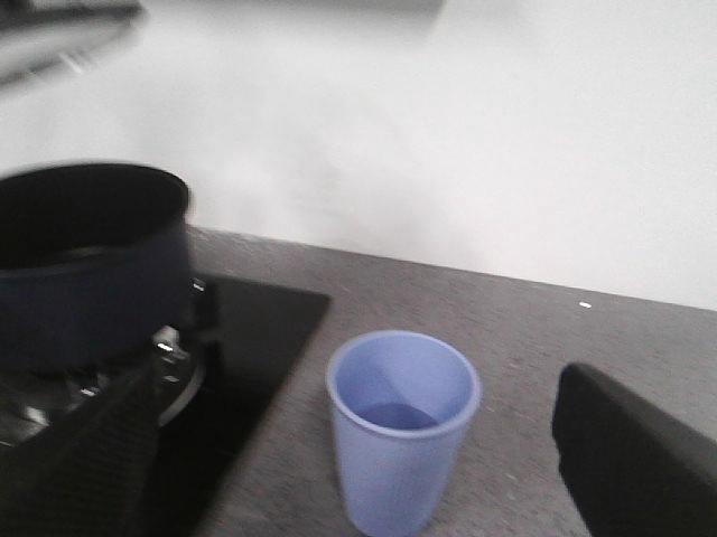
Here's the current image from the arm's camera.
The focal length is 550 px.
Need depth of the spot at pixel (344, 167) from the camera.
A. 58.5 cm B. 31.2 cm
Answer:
A
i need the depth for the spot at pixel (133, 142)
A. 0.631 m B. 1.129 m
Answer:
A
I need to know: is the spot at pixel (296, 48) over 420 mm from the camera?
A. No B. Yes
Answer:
B
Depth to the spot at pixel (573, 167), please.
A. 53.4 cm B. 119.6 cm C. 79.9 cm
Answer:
A
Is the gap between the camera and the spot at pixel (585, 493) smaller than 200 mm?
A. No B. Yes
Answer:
B
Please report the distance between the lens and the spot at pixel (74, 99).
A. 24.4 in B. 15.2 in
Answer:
A
